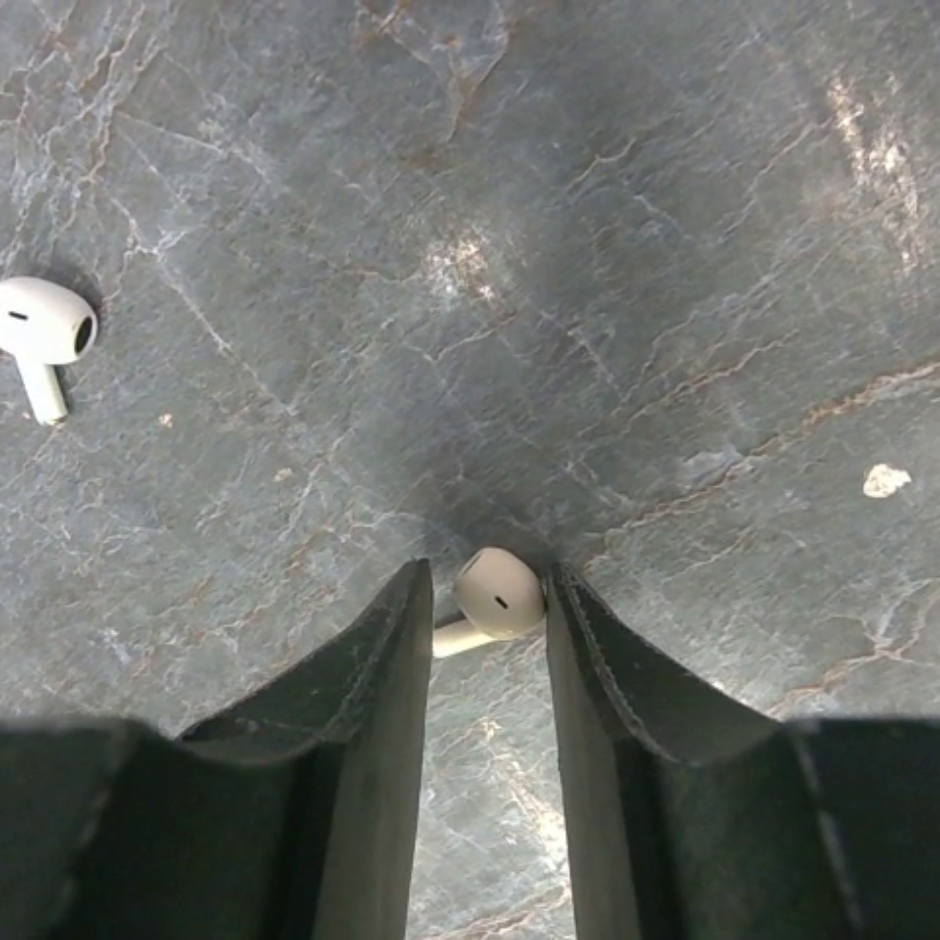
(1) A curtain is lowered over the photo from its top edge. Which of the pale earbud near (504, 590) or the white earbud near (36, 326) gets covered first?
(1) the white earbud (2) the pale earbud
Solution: (1) the white earbud
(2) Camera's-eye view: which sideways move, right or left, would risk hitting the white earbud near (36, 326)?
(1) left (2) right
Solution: (1) left
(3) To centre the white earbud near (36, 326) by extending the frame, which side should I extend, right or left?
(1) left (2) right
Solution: (1) left
